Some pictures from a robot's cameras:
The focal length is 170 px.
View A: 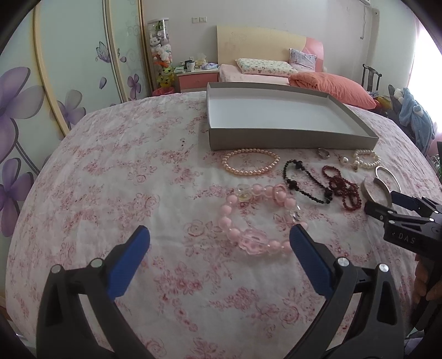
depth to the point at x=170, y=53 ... 1497 millimeters
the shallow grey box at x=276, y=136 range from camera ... 210 millimeters
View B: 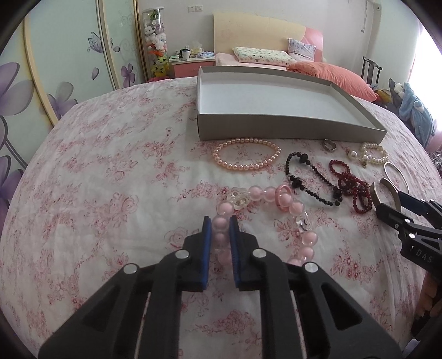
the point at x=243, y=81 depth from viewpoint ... 304 millimeters
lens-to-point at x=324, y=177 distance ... 156 millimeters
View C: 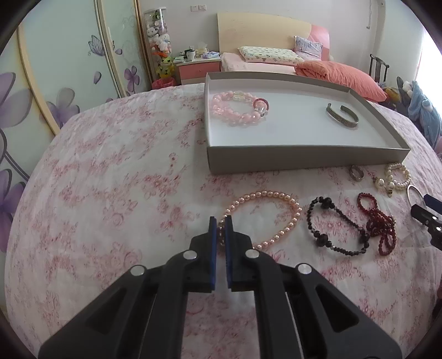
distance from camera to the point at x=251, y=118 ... 203 millimeters
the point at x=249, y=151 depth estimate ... 134 millimeters
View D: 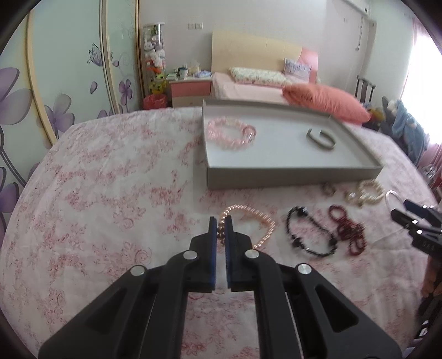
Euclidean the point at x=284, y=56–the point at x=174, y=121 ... 2190 millimeters
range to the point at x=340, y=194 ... 202 millimeters
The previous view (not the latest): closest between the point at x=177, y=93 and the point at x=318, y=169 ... the point at x=318, y=169
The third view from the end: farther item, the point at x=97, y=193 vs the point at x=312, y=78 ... the point at x=312, y=78
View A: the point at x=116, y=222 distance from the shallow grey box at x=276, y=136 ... 219 millimeters
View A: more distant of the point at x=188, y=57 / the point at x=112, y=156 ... the point at x=188, y=57
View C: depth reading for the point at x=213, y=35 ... 1429 millimeters
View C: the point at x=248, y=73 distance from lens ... 260 millimeters
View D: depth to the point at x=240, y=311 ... 108 millimeters
